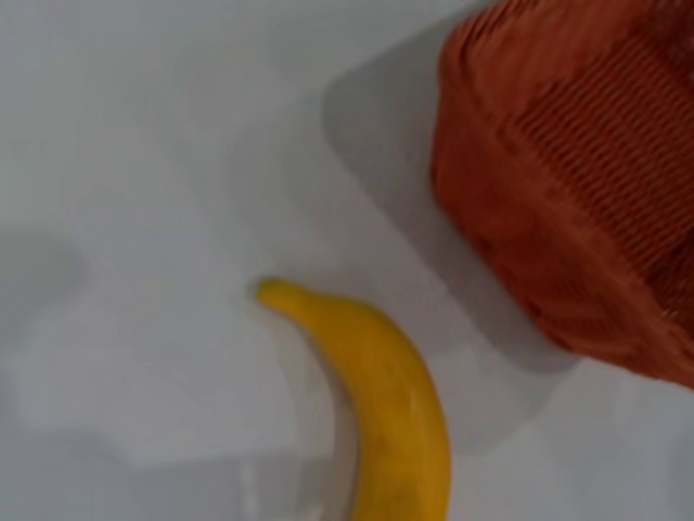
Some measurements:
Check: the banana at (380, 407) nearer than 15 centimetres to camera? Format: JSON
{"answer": false}
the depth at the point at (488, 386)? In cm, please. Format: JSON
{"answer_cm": 34.5}
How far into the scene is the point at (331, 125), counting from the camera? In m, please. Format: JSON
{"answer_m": 0.355}
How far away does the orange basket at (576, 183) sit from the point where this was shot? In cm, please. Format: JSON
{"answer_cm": 38.8}
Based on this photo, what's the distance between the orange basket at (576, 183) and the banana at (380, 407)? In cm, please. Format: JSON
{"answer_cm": 18.9}
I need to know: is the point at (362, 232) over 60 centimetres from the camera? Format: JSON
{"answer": false}
